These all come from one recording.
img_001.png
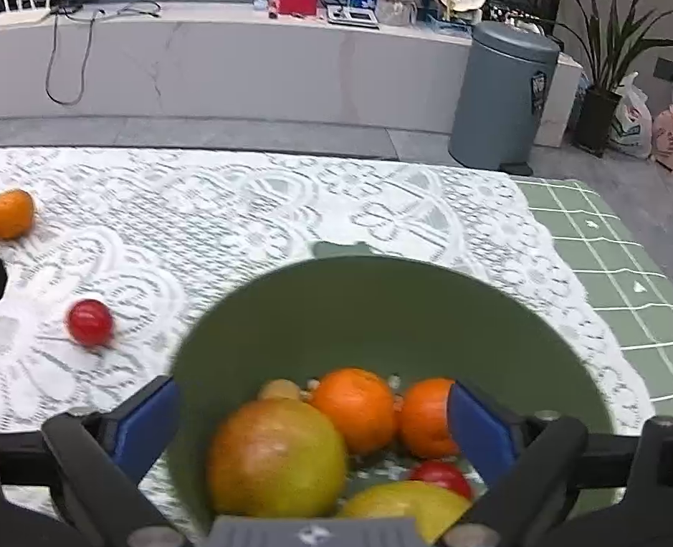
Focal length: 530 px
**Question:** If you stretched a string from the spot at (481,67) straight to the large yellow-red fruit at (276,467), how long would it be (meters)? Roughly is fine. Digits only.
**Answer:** 1.4

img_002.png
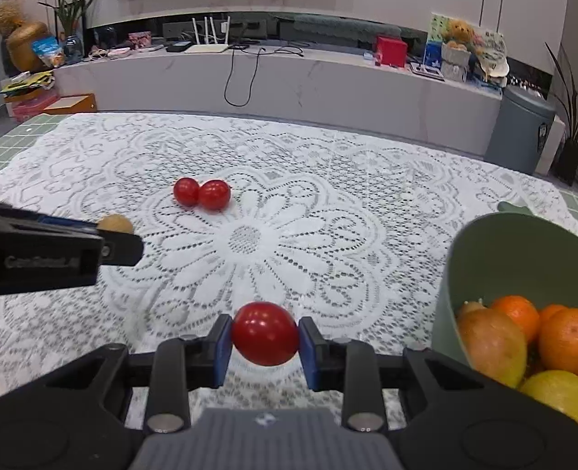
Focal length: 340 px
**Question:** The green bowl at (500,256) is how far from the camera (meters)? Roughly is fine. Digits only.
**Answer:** 0.2

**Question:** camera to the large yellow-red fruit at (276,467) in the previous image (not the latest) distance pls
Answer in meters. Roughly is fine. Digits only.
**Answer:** 0.2

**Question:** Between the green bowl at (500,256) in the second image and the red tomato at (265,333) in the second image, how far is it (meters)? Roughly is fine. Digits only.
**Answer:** 0.2

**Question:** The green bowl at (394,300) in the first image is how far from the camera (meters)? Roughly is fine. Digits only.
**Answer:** 0.3

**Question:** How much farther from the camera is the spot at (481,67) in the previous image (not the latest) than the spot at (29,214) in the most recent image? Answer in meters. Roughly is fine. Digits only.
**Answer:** 1.2

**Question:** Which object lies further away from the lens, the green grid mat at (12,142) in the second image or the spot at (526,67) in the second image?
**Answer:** spot at (526,67) in the second image

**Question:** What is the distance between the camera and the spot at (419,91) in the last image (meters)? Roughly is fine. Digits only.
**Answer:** 1.3

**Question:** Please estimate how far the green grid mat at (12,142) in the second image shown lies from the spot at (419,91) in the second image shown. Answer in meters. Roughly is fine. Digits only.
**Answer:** 1.5

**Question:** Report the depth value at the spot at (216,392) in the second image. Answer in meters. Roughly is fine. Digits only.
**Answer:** 0.2

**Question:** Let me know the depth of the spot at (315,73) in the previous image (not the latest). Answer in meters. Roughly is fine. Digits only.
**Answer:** 1.5

